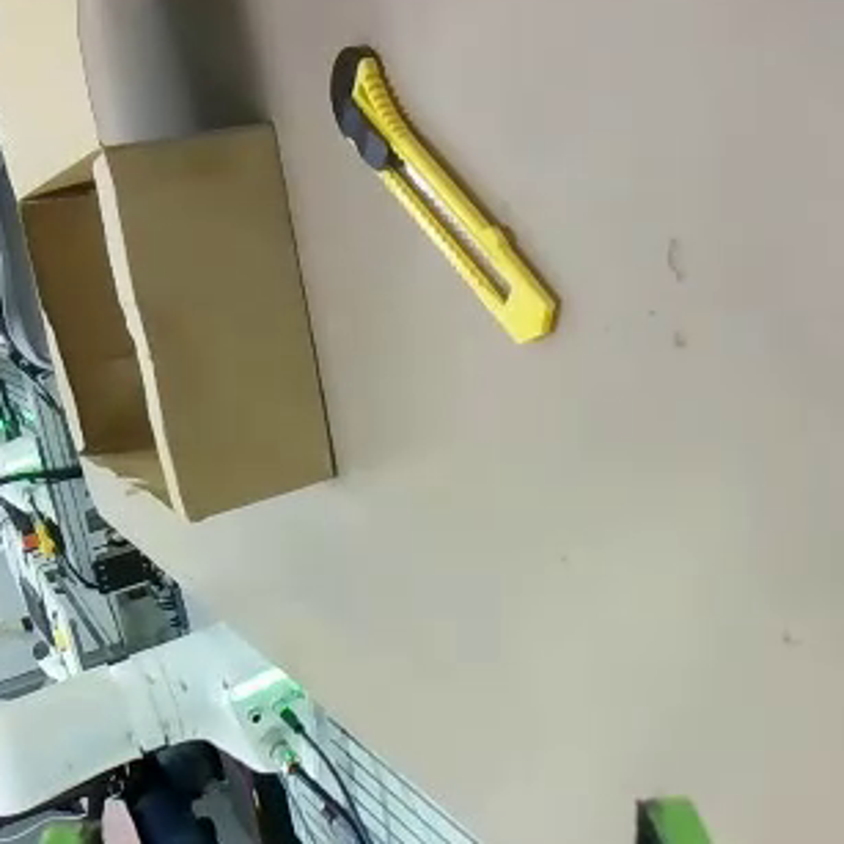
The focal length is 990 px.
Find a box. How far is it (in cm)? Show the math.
Location: (163, 240)
Edge pixels: (142, 142), (212, 513)
Apparent span = √((212 - 142)² + (513 - 142)²) = 378 px
True span ≈ 17.9 cm
Distance from the camera = focal length · true span / apparent span = 990 · 17.9 / 378 = 46.9 cm
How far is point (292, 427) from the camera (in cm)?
48.9
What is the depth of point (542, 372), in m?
0.33
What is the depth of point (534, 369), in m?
0.33
